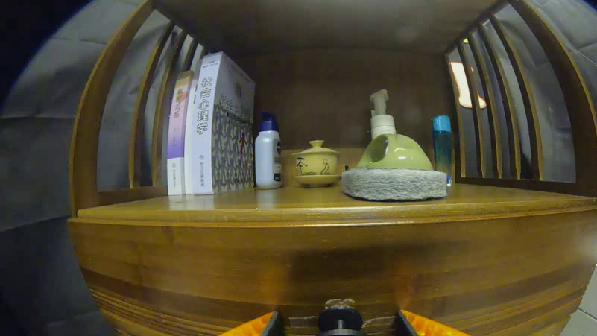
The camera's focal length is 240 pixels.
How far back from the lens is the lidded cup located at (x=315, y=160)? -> 37.0 cm
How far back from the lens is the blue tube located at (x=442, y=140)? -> 37.1 cm
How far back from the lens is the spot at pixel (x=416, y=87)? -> 48.8 cm
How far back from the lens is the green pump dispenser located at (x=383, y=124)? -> 40.2 cm
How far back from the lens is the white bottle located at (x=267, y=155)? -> 37.9 cm
